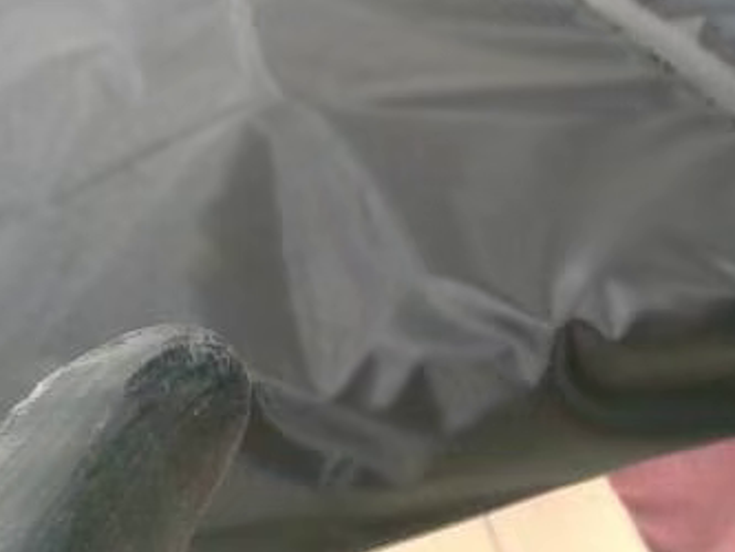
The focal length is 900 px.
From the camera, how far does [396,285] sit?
21.3cm

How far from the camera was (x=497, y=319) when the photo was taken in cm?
20.7

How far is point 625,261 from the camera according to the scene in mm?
211

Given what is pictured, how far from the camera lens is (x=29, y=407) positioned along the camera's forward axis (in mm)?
80

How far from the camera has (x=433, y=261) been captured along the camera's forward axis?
0.22m

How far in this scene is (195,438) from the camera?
0.09m
